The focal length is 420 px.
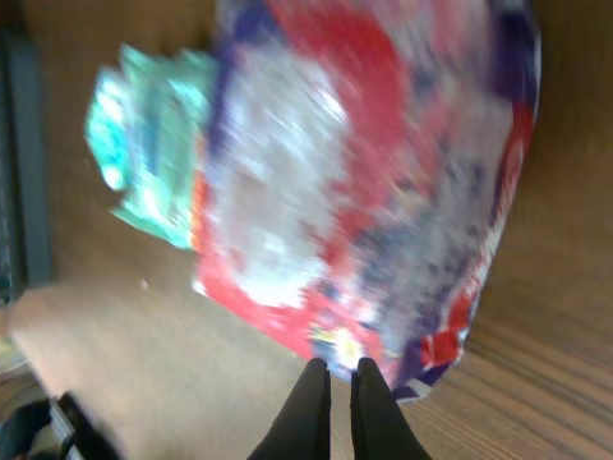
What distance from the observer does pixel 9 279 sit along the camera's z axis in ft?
1.80

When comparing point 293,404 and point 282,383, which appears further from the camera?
point 282,383

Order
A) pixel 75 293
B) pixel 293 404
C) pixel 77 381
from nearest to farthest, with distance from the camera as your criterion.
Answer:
1. pixel 293 404
2. pixel 75 293
3. pixel 77 381

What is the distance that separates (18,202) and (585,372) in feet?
1.95

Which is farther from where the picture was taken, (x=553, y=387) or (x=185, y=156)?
(x=185, y=156)

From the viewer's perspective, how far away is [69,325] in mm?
556

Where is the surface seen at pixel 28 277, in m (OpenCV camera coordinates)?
(-0.365, 0.063, 0.569)

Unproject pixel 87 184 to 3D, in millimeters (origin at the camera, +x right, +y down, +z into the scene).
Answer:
(-222, -46, 435)

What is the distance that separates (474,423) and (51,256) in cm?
57.1

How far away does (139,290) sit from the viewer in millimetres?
379

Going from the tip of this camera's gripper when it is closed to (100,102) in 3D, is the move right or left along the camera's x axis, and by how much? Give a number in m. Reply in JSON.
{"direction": "left", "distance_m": 0.154}

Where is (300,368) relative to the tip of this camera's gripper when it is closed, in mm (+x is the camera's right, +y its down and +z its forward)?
(-9, 44, 141)

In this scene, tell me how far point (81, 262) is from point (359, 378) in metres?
0.48

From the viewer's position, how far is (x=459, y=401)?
0.17m

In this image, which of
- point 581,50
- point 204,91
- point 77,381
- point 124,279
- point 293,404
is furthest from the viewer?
point 77,381

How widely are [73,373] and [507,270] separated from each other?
603 millimetres

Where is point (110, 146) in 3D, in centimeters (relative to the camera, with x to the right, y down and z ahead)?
(-14.3, -6.2, 31.3)

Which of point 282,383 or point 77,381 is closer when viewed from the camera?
point 282,383

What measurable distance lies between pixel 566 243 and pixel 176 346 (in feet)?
0.98

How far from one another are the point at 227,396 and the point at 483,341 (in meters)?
0.20

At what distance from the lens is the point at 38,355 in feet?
2.32

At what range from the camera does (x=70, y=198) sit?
480 mm

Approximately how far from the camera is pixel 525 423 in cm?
14.9

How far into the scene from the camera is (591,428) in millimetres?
132

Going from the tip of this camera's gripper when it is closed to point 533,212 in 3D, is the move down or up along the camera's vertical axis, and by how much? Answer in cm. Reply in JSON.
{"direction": "up", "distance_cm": 4.0}

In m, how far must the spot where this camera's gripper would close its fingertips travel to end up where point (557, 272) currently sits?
0.09

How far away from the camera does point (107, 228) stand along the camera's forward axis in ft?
1.35
